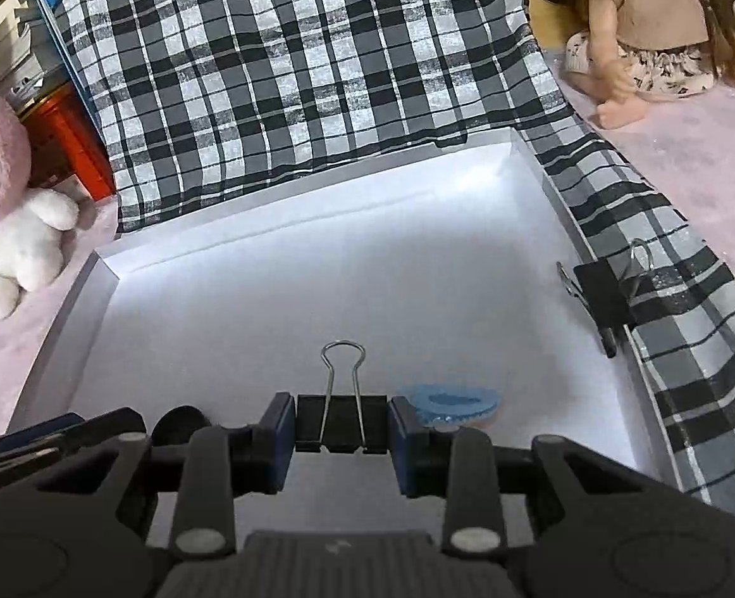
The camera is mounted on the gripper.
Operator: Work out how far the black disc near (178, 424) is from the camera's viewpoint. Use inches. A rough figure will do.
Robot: Approximately 8 inches.
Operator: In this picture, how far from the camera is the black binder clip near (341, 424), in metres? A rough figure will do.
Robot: Approximately 0.13 metres.
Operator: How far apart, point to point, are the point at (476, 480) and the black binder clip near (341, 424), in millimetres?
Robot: Approximately 60 millimetres.
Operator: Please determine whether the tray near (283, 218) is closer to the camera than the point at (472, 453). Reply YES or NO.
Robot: NO.
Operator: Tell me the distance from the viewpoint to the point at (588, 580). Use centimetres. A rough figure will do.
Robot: Approximately 5 centimetres.
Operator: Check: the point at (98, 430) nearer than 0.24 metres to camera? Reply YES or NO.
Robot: YES.
